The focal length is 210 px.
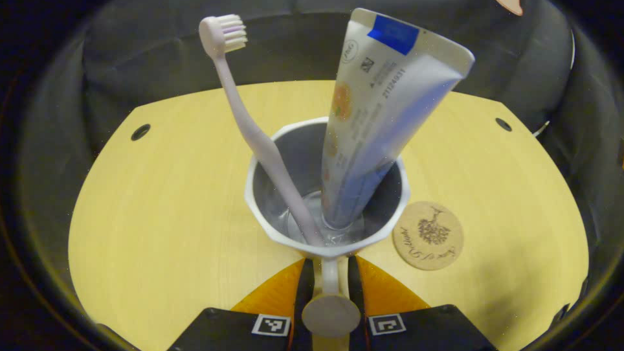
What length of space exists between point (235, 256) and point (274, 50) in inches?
18.31

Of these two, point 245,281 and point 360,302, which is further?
point 245,281

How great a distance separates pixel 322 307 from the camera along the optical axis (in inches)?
3.02

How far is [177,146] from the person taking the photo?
301 mm

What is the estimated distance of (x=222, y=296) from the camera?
0.517 feet

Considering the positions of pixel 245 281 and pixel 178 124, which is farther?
pixel 178 124

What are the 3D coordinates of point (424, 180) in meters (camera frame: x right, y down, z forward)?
(0.150, 0.008, 0.246)

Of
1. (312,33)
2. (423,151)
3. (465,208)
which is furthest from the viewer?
(312,33)

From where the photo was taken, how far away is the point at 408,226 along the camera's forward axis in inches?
7.98

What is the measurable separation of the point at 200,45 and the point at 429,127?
56.0 centimetres

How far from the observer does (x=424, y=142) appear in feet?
0.962

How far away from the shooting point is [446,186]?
0.240 m

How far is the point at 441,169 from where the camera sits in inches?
10.18

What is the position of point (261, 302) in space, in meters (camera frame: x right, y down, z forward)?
(-0.025, 0.070, 0.080)

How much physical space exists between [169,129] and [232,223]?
0.287 metres

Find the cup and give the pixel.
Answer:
[272, 231]

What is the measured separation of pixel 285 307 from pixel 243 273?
120 mm

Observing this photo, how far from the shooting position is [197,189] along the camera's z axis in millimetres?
241
